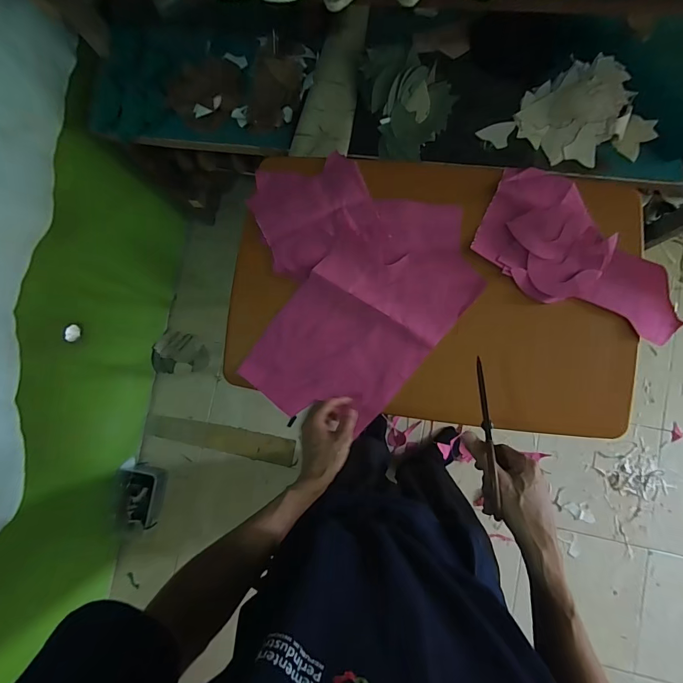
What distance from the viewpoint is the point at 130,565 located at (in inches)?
55.30

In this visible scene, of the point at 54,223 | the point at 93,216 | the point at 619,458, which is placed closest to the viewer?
the point at 54,223

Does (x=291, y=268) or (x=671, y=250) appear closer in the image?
(x=291, y=268)

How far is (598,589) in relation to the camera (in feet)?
4.245

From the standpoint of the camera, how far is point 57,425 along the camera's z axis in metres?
1.103

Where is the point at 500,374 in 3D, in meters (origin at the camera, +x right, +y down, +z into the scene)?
(0.290, 0.061, 0.683)

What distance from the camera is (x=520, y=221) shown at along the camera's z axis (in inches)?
27.68

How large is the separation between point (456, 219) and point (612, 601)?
1451 mm

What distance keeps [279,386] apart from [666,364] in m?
1.431

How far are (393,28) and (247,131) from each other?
0.414 metres

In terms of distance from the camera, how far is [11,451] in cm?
86.8

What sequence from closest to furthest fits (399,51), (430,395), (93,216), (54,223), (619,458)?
(430,395) < (399,51) < (54,223) < (93,216) < (619,458)

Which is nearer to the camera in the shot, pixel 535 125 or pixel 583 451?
pixel 535 125

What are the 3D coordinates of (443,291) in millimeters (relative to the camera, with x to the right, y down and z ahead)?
(192, -93, 705)

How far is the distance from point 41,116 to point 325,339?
85.1 centimetres

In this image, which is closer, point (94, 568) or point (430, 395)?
point (430, 395)

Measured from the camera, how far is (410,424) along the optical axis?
54.77 inches

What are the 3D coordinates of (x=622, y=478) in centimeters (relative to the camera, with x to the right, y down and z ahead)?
(99.0, 48.4, 131.8)

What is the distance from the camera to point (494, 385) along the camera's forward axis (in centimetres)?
68.6

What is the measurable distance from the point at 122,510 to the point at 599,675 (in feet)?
5.128

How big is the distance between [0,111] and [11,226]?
9.13 inches

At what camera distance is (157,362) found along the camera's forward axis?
1.464 metres

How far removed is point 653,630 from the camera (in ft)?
4.147
